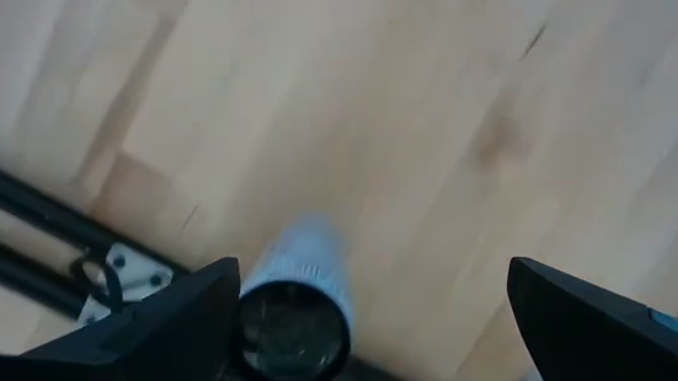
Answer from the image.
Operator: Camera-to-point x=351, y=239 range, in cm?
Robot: 32.1 centimeters or so.
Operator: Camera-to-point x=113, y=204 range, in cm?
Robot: 31.0 centimeters or so.
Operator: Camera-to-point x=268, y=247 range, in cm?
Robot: 31.9 centimeters or so.
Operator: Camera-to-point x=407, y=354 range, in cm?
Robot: 33.7 centimeters or so.
